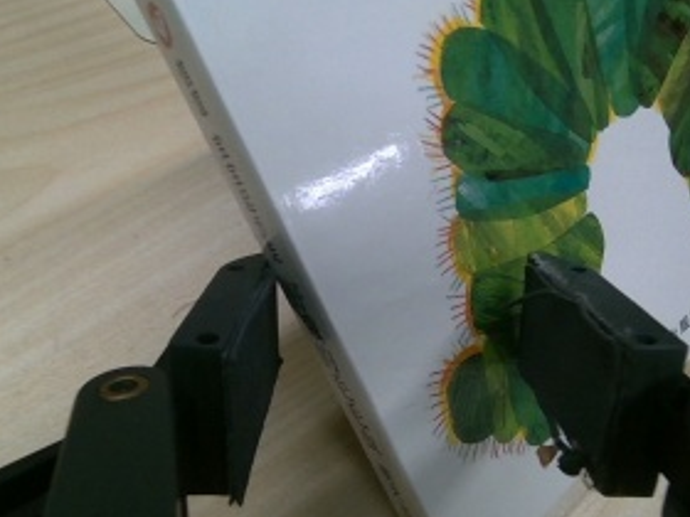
**Quick sanity check: point 449,503 more than 6 inches out from the camera?**
No.

**Checking: how far is point 324,308 from point 449,503? Tell me briefly.**
Estimated: 2.4 inches.

**How far does the camera sit from point 324,308? Tell me briefly.**
3.2 inches, roughly.

**Could you estimate how far point 223,38 is from the camera? Tell me briefly.**
2.9 inches from the camera.

